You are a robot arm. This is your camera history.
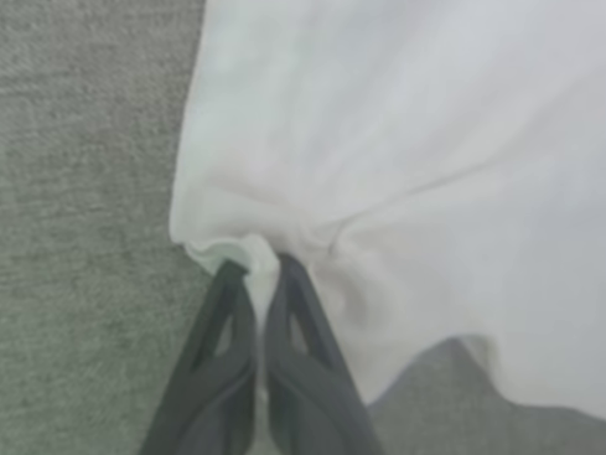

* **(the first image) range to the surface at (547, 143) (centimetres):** 11.3
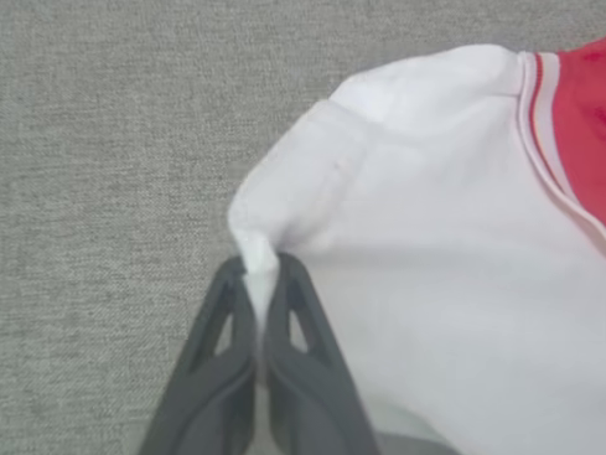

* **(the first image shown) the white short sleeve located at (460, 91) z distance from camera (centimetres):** 10.9
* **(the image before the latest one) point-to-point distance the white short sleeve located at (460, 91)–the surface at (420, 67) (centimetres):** 0.9
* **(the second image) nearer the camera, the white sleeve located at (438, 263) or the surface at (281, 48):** white sleeve located at (438, 263)
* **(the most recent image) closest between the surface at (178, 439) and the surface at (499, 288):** surface at (178, 439)
